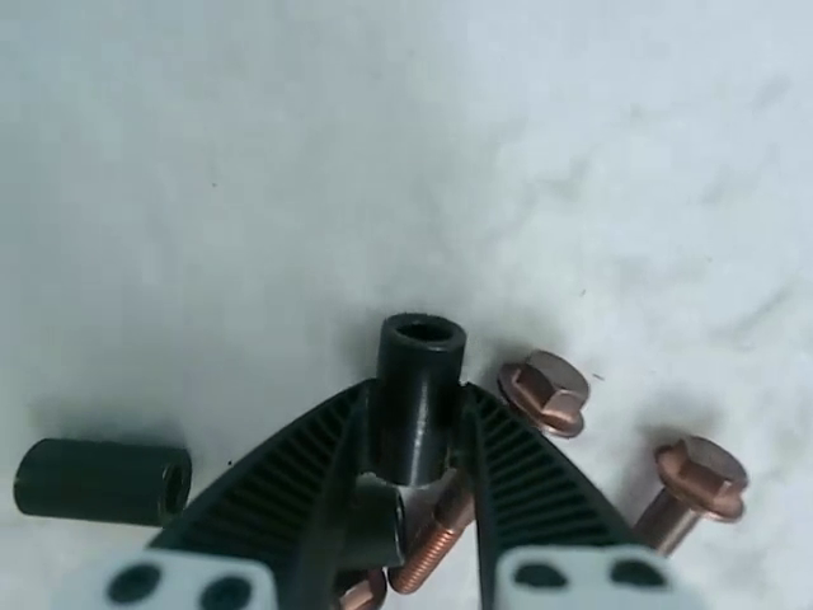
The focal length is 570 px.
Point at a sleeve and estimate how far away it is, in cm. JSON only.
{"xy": [422, 362], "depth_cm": 11.1}
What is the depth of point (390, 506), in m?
0.129
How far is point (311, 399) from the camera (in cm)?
12.8
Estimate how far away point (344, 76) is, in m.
0.102
